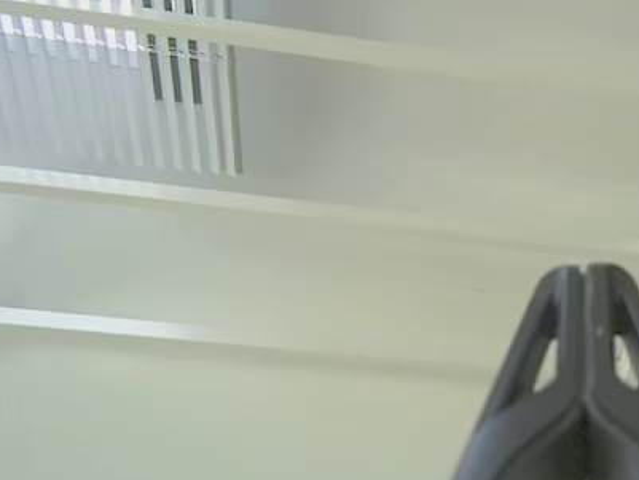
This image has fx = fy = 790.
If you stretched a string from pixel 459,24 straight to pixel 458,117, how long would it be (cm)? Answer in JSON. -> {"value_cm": 12.1}
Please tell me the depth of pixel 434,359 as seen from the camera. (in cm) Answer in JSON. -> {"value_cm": 98.1}
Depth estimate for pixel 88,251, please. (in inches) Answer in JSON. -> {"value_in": 43.0}
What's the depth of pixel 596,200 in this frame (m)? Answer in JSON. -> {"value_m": 1.012}
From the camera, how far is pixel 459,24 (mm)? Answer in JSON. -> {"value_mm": 960}
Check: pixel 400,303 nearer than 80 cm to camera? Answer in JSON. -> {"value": false}
